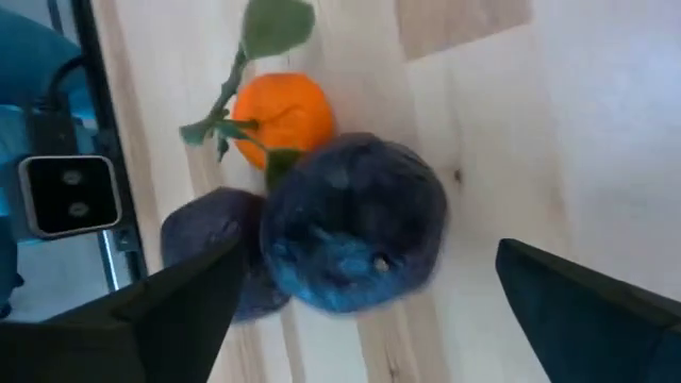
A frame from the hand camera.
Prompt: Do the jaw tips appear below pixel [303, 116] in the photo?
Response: yes

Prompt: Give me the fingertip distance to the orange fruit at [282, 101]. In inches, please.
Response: about 2.7 in

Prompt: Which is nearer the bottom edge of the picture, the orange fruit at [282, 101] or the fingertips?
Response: the fingertips

